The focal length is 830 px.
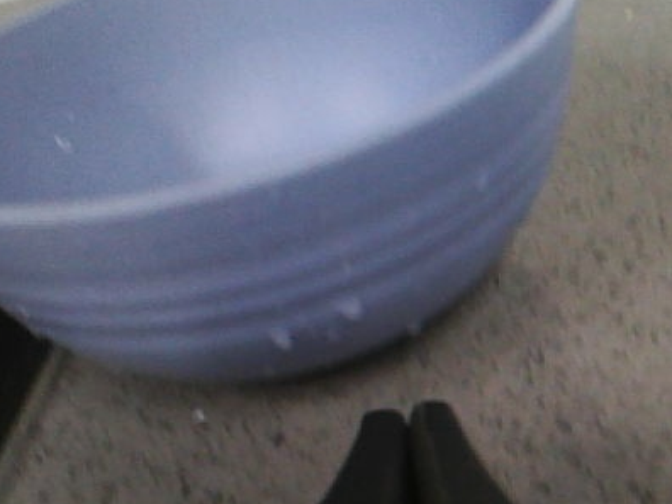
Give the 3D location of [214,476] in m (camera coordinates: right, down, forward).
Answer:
(-0.025, 0.046, 0.177)

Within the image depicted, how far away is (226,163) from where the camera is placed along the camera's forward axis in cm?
25.1

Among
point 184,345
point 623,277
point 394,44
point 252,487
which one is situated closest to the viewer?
point 184,345

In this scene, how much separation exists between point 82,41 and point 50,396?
0.313ft

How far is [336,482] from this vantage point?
0.092 m

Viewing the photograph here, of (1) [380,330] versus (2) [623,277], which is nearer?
(1) [380,330]

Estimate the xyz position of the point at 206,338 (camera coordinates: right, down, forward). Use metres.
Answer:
(-0.022, 0.015, 0.147)

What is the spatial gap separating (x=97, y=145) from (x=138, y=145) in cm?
1.2

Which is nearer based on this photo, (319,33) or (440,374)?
(440,374)

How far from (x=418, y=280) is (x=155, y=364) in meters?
0.051

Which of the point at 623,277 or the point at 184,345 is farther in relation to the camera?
the point at 623,277

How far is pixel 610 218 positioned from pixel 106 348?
5.16 inches

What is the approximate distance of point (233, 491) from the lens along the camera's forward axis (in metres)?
0.172

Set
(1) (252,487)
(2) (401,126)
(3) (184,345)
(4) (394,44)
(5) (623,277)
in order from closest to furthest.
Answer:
(2) (401,126) < (3) (184,345) < (1) (252,487) < (5) (623,277) < (4) (394,44)

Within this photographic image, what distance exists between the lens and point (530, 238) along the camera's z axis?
0.708 feet

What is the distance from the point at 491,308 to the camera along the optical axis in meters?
0.197

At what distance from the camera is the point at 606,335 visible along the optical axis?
7.09 inches

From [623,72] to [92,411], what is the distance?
202 mm

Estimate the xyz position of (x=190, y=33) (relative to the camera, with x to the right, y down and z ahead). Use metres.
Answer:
(-0.042, -0.064, 0.246)

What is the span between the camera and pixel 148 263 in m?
0.131

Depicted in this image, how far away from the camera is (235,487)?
0.566 ft

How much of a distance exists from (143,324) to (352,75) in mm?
141

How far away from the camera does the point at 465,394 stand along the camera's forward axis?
0.581 ft
